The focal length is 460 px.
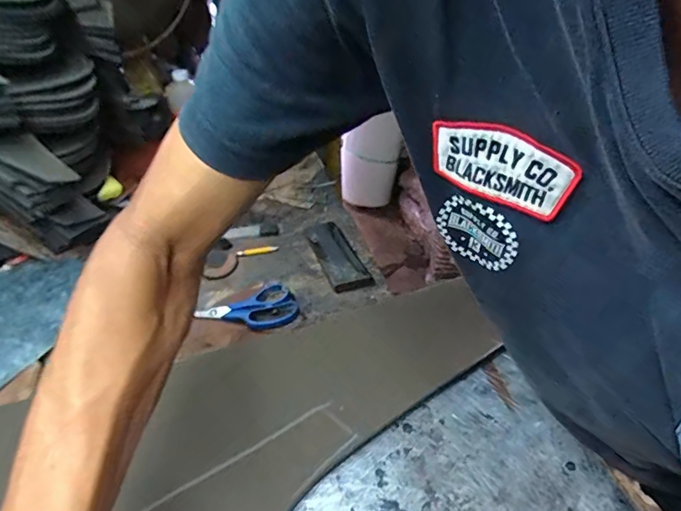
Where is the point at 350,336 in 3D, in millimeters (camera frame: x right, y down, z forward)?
(12, 92, 517)

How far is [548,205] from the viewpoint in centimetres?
25.2

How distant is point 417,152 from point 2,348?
547mm

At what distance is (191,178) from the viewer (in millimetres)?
275

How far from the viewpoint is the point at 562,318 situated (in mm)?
285

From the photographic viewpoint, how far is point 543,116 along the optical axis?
0.734ft

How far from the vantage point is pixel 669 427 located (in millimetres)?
250

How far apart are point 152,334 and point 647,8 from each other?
11.74 inches

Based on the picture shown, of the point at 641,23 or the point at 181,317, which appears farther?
the point at 181,317

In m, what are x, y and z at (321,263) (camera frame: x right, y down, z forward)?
(-0.027, 0.011, 0.639)

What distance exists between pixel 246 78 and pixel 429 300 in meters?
0.35

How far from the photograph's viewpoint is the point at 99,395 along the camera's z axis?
26.6cm

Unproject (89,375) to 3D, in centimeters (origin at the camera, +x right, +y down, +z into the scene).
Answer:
(-14.7, 7.0, 26.7)

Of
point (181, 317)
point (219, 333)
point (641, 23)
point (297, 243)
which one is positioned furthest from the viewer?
point (297, 243)

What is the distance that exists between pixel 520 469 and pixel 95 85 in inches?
30.96

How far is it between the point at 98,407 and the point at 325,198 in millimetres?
572

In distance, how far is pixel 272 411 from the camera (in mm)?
473

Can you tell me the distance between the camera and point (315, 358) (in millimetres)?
506

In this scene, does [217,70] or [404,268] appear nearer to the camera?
[217,70]

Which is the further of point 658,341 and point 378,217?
point 378,217

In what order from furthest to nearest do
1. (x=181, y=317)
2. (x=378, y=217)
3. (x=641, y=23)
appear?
(x=378, y=217)
(x=181, y=317)
(x=641, y=23)

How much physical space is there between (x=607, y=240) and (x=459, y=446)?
0.24 m

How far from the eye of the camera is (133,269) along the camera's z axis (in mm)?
292
